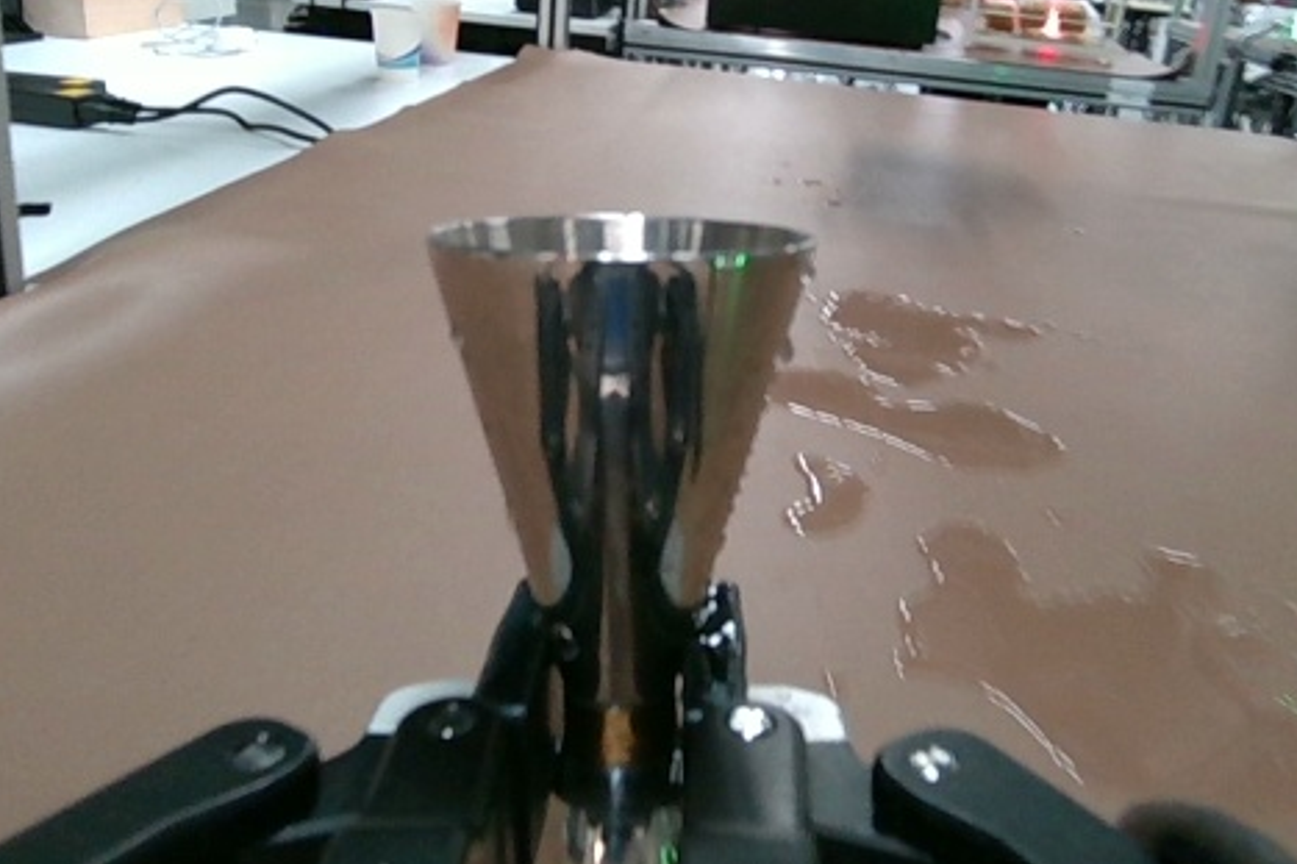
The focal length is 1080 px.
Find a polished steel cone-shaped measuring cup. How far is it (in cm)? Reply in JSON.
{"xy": [617, 337], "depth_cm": 10.0}
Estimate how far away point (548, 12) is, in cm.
163.2
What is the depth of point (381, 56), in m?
1.380
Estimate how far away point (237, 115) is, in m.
1.094
